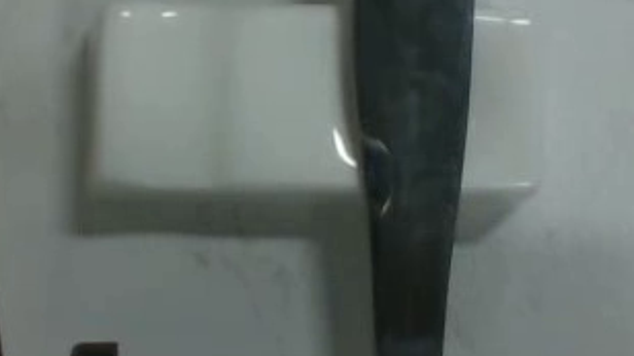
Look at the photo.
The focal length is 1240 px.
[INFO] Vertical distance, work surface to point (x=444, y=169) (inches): 0.7
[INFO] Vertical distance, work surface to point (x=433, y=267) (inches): 0.7
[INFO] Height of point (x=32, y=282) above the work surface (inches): 0.0
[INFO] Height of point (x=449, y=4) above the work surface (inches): 0.9
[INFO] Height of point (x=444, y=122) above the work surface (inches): 0.8
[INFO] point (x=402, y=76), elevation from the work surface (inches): 0.8
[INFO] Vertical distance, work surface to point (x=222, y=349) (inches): 0.0
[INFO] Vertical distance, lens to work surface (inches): 8.1
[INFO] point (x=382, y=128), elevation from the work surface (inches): 0.7
